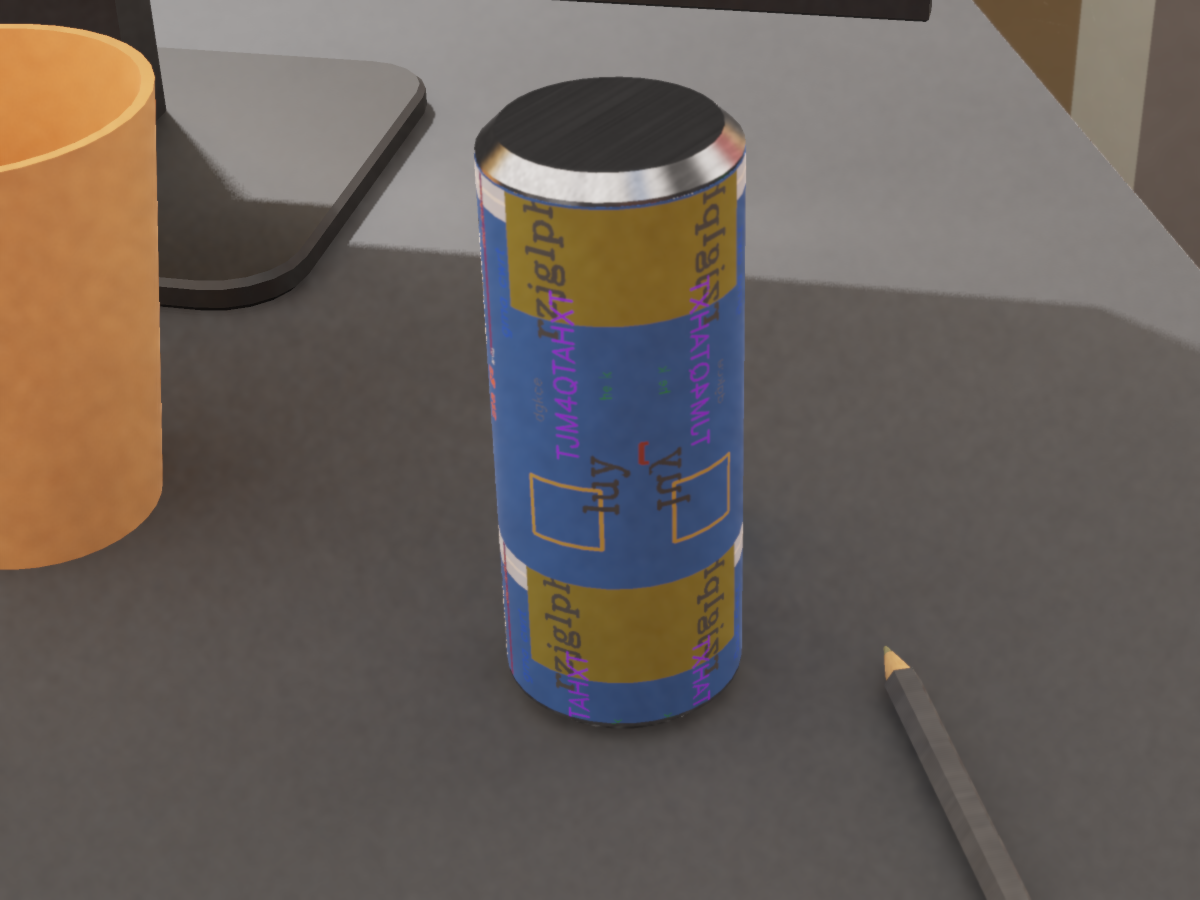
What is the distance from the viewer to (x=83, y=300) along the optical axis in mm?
491

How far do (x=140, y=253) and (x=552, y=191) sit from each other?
14.4cm

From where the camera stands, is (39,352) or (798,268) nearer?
(39,352)

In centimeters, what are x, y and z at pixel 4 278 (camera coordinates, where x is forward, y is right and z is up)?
(47.5, -13.2, 3.8)

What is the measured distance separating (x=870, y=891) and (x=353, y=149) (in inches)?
14.15

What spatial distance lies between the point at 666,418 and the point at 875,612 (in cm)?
10.4

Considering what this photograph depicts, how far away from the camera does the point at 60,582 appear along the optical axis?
1.715 ft

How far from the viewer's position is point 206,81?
754 millimetres

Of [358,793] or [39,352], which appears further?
[39,352]

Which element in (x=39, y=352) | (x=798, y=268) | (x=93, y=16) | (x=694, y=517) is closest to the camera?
(x=694, y=517)

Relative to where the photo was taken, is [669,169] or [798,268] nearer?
[669,169]

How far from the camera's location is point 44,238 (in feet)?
1.56

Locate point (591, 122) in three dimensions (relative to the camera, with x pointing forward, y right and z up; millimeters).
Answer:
(417, -2, 64)

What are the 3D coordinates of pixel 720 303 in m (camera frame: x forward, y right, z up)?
(0.420, 0.024, 0.029)

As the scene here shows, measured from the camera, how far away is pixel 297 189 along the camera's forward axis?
67.9cm

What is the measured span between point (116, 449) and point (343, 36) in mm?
330

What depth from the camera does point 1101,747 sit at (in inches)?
18.16

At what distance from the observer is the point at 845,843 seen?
1.439 ft

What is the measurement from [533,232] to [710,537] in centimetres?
8.1

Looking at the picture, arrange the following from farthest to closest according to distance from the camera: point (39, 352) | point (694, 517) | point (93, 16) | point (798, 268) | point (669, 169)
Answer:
point (93, 16) → point (798, 268) → point (39, 352) → point (694, 517) → point (669, 169)

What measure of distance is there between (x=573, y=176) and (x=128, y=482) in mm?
183

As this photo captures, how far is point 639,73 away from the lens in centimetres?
77.4

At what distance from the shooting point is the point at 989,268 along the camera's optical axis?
25.32 inches
